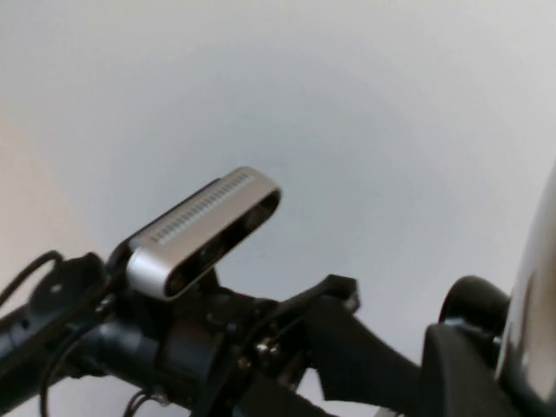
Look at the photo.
Which is nearest the camera out of the spot at (x=100, y=268) and the spot at (x=515, y=72)?
The spot at (x=100, y=268)

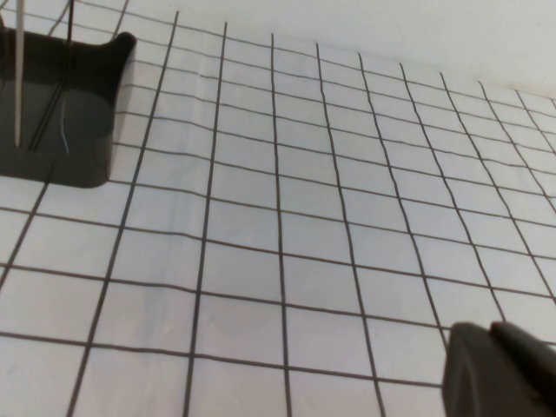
Which is nearest the camera out of the spot at (x=268, y=270) and the spot at (x=111, y=380)?
The spot at (x=111, y=380)

